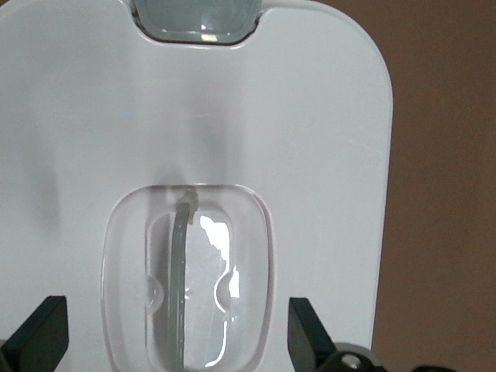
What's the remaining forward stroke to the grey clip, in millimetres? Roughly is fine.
The gripper's remaining advance to be level with the grey clip is 37 millimetres.
